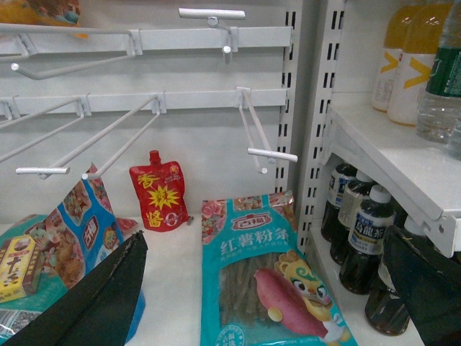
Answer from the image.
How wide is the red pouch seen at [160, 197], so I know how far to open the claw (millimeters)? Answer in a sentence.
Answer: The span of the red pouch seen at [160, 197] from edge to edge is 93 millimeters.
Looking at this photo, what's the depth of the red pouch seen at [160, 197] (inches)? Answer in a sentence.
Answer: The range from the camera to the red pouch seen at [160, 197] is 22.5 inches.
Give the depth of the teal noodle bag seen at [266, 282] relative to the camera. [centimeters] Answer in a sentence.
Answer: Relative to the camera, the teal noodle bag seen at [266, 282] sits at a depth of 42.5 centimeters.
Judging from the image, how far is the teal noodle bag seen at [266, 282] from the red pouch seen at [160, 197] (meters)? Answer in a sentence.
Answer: A straight line from the teal noodle bag seen at [266, 282] to the red pouch seen at [160, 197] would be 0.271 meters long.
